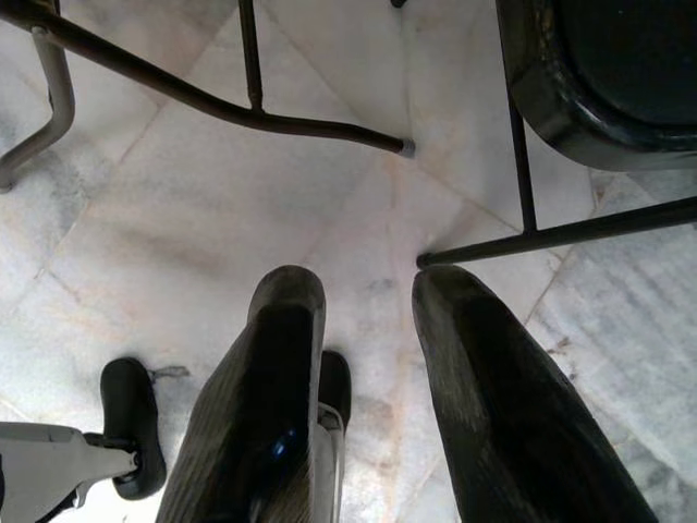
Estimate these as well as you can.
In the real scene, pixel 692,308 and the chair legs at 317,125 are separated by 62 centimeters, point to point.
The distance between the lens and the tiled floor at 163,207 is 67 centimeters.
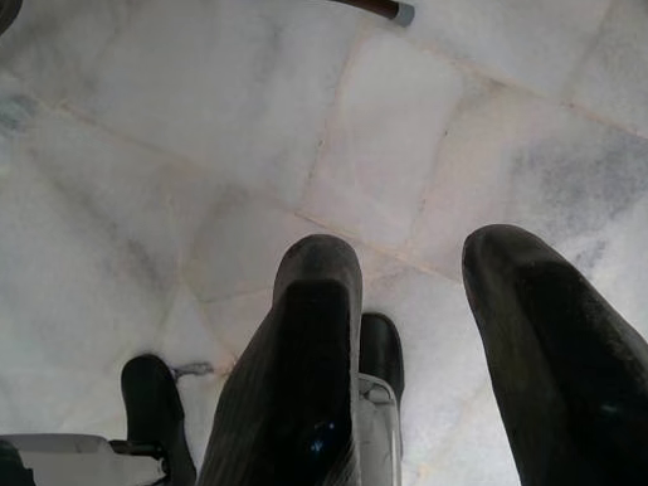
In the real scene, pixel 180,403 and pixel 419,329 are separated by 33 centimeters, point to point.
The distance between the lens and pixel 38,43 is 75 centimeters.
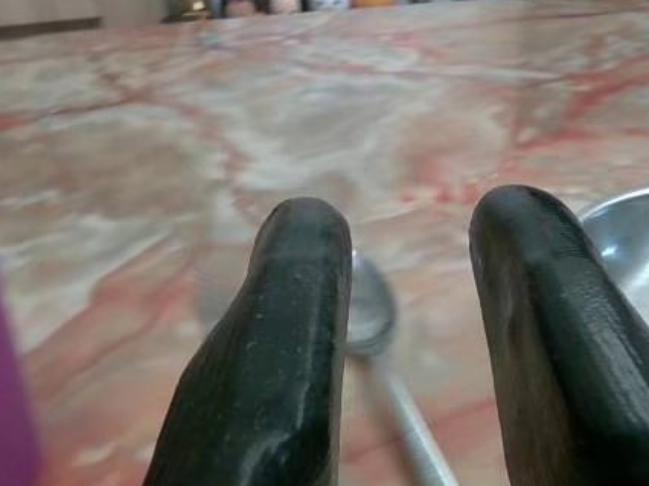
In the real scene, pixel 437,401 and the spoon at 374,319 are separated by 5 centimeters, point to point.
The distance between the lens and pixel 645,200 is 29 centimeters.
